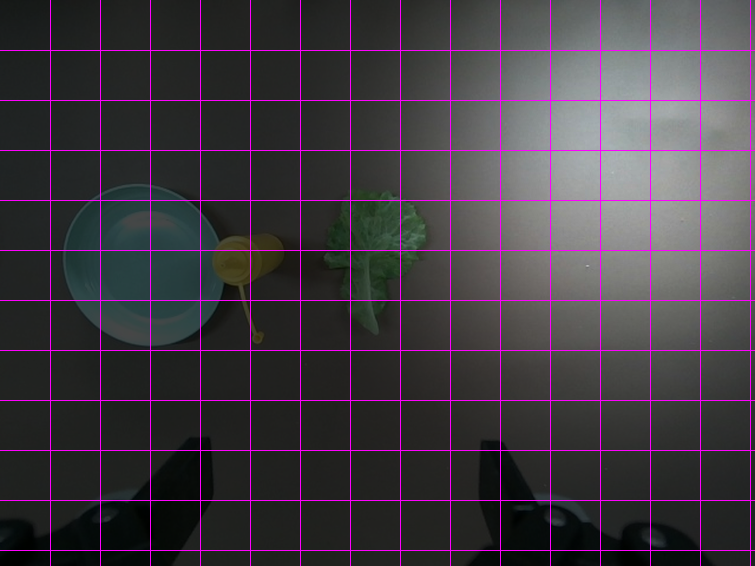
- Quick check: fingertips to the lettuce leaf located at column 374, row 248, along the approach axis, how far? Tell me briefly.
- 39.6 centimetres in the pointing direction.
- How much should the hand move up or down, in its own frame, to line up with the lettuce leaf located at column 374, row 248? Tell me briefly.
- Jog 5.9 centimetres up.
